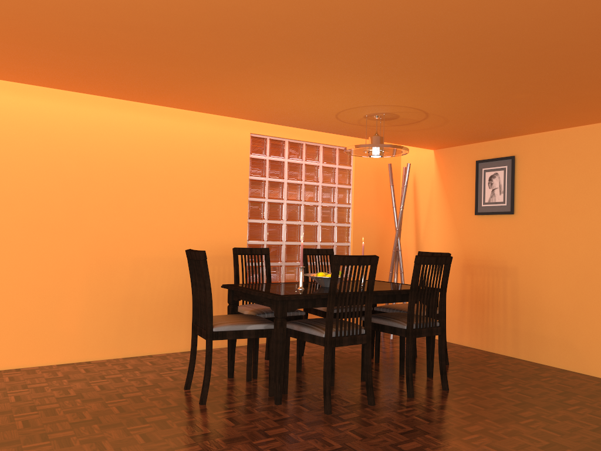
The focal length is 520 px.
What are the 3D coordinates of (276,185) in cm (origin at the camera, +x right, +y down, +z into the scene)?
(-20, -34, 437)

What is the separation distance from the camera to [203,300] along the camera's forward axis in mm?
2823

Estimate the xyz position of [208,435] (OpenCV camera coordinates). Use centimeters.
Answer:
(-41, 93, 230)

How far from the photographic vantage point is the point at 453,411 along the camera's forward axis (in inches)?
106

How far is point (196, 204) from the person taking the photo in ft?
13.0

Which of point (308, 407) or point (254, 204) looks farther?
point (254, 204)

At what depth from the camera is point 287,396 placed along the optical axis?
289 cm

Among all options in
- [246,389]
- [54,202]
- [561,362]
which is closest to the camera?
[246,389]

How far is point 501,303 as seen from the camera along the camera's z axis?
4.13 m

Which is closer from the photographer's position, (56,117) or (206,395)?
(206,395)

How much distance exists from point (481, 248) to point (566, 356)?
104 centimetres

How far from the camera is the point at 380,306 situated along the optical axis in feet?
12.2

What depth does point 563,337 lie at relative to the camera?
3.69 m

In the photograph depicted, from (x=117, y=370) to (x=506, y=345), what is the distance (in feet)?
9.46

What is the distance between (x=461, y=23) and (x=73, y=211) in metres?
2.70

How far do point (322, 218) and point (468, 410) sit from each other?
7.42ft

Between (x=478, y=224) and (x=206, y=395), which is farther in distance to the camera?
(x=478, y=224)

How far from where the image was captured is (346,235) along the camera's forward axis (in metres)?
4.78

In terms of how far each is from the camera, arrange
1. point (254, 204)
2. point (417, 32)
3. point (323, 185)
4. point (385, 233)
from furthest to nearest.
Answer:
point (385, 233)
point (323, 185)
point (254, 204)
point (417, 32)

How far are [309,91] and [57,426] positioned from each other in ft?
6.94

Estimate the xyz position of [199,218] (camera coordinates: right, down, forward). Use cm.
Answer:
(-77, -6, 398)

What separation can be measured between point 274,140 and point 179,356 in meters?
1.89

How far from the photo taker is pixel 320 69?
101 inches
